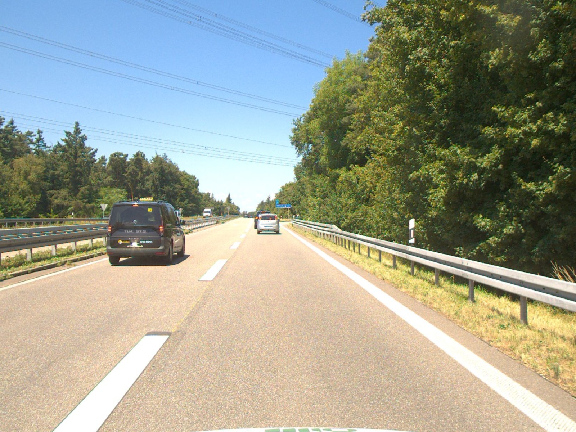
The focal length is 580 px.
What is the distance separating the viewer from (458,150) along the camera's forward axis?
12.4 meters

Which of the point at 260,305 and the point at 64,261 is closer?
the point at 260,305

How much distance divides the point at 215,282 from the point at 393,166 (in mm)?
12764

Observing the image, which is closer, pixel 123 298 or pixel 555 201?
pixel 555 201

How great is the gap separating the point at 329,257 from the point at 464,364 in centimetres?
1616

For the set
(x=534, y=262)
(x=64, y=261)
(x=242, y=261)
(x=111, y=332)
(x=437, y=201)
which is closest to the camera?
(x=111, y=332)

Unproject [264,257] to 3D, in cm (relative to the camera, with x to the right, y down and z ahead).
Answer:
(-87, 149, 2183)

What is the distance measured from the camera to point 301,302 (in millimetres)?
10523

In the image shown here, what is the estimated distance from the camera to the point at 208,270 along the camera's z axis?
16.7 meters

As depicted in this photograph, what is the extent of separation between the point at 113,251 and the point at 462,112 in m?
9.54

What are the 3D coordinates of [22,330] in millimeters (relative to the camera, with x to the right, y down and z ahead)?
(-3583, 1468, 7799)

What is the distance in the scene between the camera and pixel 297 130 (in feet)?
217

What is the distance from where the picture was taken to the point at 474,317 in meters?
8.76

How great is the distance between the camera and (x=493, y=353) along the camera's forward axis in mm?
6684

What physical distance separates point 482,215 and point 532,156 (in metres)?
1.87

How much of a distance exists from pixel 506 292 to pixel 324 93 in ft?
129

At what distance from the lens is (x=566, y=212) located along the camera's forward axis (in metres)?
10.8

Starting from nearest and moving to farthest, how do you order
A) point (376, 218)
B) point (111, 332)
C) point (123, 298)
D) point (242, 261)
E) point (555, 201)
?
point (111, 332) → point (555, 201) → point (123, 298) → point (242, 261) → point (376, 218)

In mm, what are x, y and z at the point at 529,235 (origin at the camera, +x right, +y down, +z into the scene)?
(4740, 372, 11485)

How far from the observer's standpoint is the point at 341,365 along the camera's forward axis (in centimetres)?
601

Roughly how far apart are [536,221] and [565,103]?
254cm

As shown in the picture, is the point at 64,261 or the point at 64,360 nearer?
the point at 64,360

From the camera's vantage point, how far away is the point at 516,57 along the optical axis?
10.7m
